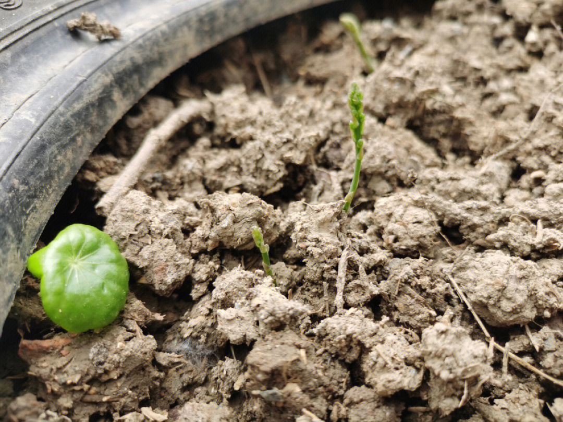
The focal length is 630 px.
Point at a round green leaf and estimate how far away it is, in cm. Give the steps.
Pixel: (82, 278)
Endpoints: (70, 225), (92, 328)
Apparent span = √((92 - 70)² + (328 - 225)²) = 105 px
Actual span ≈ 3.8 cm
Depth = focal length · actual span / apparent span = 630 · 3.8 / 105 = 22.8 cm
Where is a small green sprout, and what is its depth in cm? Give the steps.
Pixel: (357, 139)
Endpoints: (346, 211), (357, 84)
Apparent span = √((357 - 346)² + (211 - 84)²) = 127 px
Actual span ≈ 4.9 cm
Depth = focal length · actual span / apparent span = 630 · 4.9 / 127 = 24.3 cm
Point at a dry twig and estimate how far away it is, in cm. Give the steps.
Pixel: (150, 149)
Endpoints: (97, 209), (197, 100)
Apparent span = √((197 - 97)² + (209 - 100)²) = 148 px
Actual span ≈ 6.9 cm
Depth = focal length · actual span / apparent span = 630 · 6.9 / 148 = 29.4 cm
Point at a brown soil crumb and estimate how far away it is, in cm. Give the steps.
Pixel: (94, 26)
Endpoints: (68, 21), (120, 34)
Apparent span = √((120 - 68)² + (34 - 21)²) = 54 px
Actual span ≈ 2.4 cm
Depth = focal length · actual span / apparent span = 630 · 2.4 / 54 = 28.0 cm
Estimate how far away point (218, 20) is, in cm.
32.7
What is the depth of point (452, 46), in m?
0.354
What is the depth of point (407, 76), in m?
0.309
